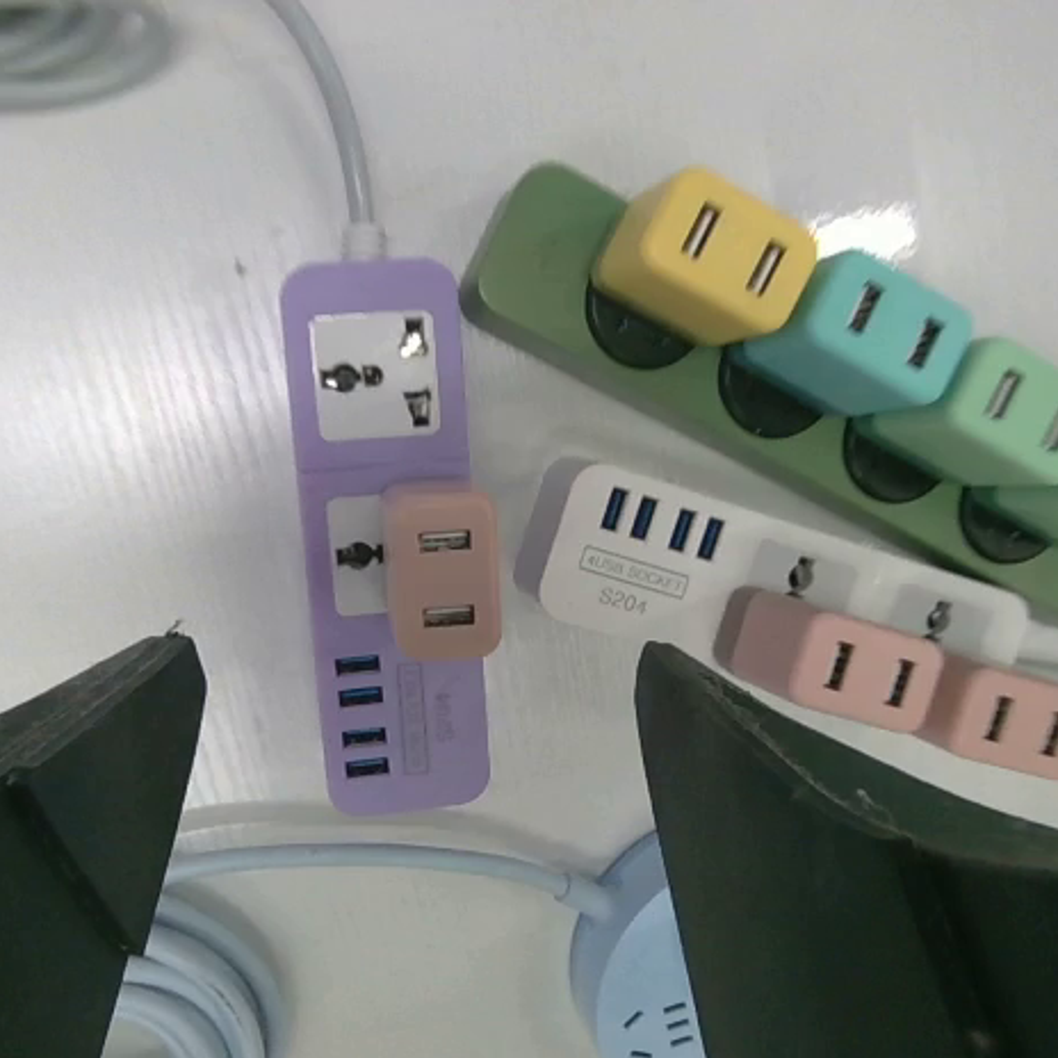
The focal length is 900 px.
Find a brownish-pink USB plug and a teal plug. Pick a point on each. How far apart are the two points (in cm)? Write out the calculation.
Brownish-pink USB plug: pixel (441, 525), depth ≈ 20.6 cm
Teal plug: pixel (872, 343), depth ≈ 20.9 cm
Gap across the image ≈ 11.0 cm
Depth gap = 20.9 - 20.6 = 0.3 cm
Distance = √(gap across the image² + depth gap²) = √(11.0² + 0.3²) = 11.0 cm
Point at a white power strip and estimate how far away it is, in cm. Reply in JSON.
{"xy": [632, 557], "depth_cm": 26.0}
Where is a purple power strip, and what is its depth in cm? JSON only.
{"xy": [429, 712], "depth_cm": 26.0}
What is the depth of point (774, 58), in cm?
27.3
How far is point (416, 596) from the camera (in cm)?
20.9
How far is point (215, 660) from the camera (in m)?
0.28
